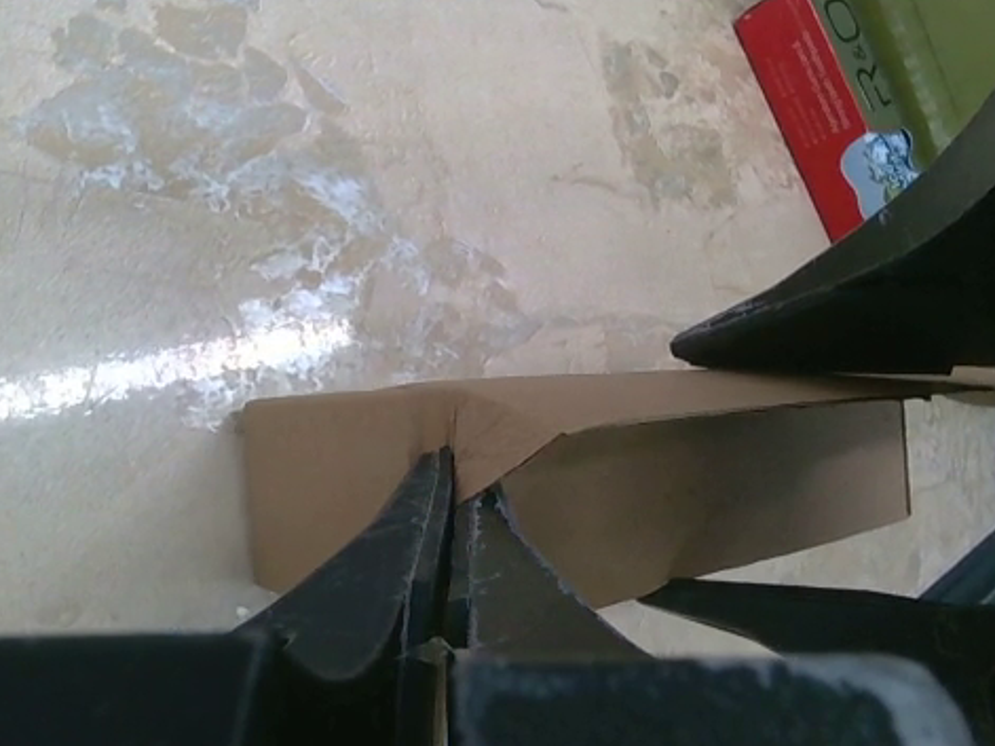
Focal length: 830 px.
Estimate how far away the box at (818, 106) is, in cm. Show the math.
Real size ≈ 5.5 cm
Endpoints: (780, 124), (883, 76)
Apparent size = √((883 - 780)² + (124 - 76)²) = 114 px
Distance from the camera = focal length × real size / apparent size = 830 × 5.5 / 114 = 40.0 cm
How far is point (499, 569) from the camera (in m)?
0.095
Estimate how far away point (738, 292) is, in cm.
38.0
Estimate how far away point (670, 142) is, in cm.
37.5
